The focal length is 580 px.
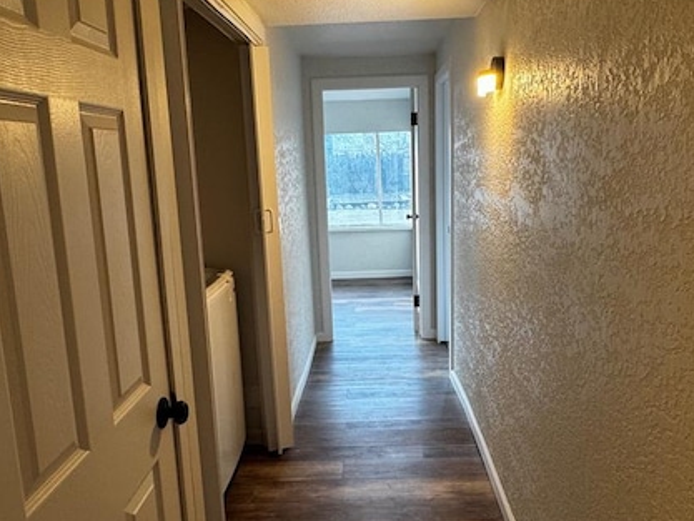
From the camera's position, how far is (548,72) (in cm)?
161

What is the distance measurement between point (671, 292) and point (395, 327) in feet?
13.6

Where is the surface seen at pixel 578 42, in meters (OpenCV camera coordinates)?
(0.55, -0.51, 1.35)

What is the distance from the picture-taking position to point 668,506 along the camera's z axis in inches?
38.5

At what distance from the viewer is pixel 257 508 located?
248 cm

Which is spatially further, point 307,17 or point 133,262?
point 307,17

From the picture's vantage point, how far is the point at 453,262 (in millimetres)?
3616

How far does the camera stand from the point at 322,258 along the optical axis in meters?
4.64

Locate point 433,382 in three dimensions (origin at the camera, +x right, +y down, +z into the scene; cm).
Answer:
(57, 80, 374)

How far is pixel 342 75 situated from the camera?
4418 mm

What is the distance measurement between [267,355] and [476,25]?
1.83 m

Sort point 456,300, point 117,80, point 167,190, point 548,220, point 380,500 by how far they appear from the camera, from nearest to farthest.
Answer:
point 117,80, point 167,190, point 548,220, point 380,500, point 456,300

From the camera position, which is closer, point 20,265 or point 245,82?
point 20,265

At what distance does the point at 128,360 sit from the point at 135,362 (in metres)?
0.03

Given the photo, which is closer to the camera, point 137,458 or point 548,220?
point 137,458

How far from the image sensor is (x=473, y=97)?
2784 mm

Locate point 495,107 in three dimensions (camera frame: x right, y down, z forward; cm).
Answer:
(60, -62, 232)

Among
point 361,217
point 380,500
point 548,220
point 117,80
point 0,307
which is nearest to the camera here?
point 0,307

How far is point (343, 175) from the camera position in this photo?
7192mm

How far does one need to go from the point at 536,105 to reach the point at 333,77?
292 cm

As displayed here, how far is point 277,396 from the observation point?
2.83 meters

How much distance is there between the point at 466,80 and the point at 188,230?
1922 millimetres

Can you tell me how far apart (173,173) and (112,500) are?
77 centimetres
